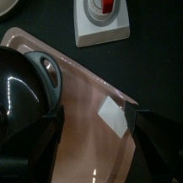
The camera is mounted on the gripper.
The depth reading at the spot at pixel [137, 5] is 222 millimetres.
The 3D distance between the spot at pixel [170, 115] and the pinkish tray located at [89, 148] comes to 138 millimetres.
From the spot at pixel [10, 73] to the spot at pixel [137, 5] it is 205 millimetres.
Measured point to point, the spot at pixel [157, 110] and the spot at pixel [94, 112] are 103 millimetres apart.
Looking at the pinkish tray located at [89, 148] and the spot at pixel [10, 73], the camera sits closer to the spot at pixel [10, 73].
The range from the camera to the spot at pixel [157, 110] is 219 millimetres.
